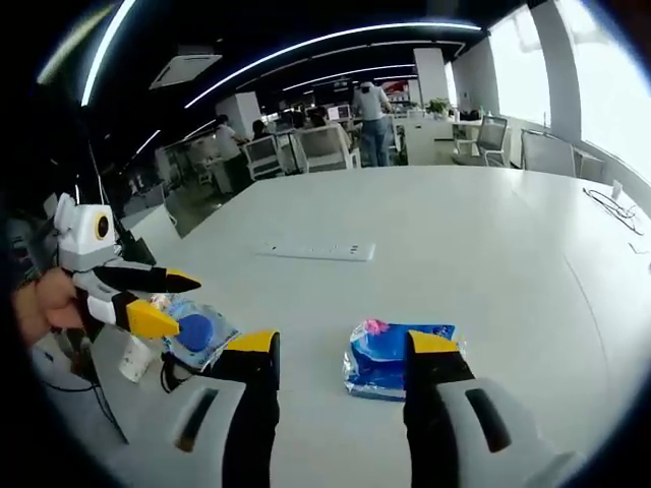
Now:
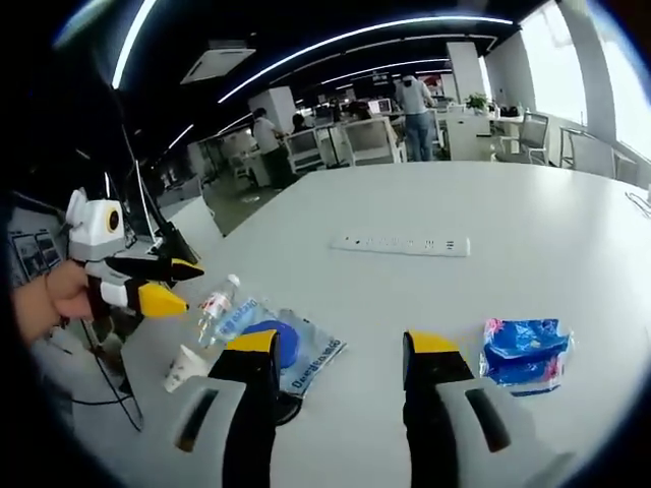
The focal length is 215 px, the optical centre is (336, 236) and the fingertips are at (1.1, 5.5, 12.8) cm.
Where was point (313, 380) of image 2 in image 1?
[211, 360]
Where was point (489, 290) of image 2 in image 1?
[382, 293]
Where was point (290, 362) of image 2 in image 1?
[202, 347]
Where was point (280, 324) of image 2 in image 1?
[200, 317]
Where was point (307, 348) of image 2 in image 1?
[217, 336]
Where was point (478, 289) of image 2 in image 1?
[371, 292]
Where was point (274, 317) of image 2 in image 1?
[198, 312]
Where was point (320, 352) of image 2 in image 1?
[224, 339]
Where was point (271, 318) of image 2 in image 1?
[195, 312]
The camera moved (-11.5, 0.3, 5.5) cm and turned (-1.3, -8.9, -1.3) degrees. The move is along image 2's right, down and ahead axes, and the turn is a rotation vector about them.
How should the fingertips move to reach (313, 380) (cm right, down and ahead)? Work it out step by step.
Same point in image 1: (211, 360)
Lens distortion: too large to triangulate
Depth ~ 19.9 cm
Right of the camera ~ -2.6 cm
Down from the camera ~ 16.0 cm
From the fingertips = (right, down, depth) - fingertips = (-2.6, 16.0, 19.9) - (1.1, 5.5, 12.8) = (-3.7, 10.5, 7.1) cm
If I closed now, would that point be between the fingertips? no
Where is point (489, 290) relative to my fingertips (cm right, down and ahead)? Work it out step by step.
Same point in image 1: (382, 293)
Lens distortion: too large to triangulate
Depth ~ 26.5 cm
Right of the camera ~ 23.9 cm
Down from the camera ~ 8.4 cm
From the fingertips = (right, down, depth) - fingertips = (23.9, 8.4, 26.5) - (1.1, 5.5, 12.8) = (22.8, 2.9, 13.7) cm
If I closed now, would that point be between the fingertips? no
